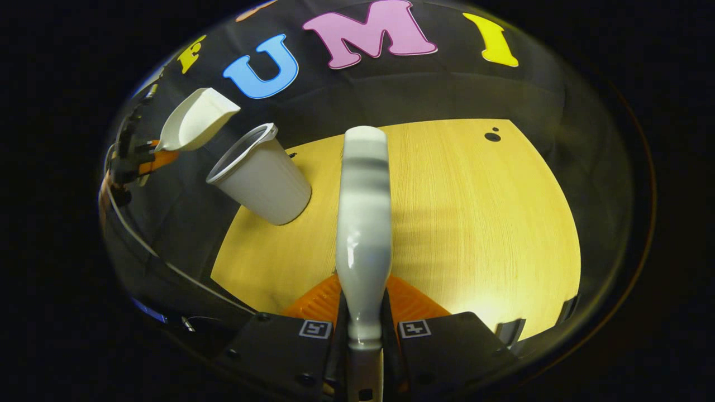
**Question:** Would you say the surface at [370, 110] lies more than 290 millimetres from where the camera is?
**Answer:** yes

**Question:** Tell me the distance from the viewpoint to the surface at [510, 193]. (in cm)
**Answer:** 29.2

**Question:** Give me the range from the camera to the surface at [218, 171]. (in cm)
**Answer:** 37.0

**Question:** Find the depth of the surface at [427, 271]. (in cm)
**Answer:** 27.6

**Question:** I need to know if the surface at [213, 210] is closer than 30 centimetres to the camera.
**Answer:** no

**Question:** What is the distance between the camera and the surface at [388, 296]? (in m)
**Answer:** 0.101

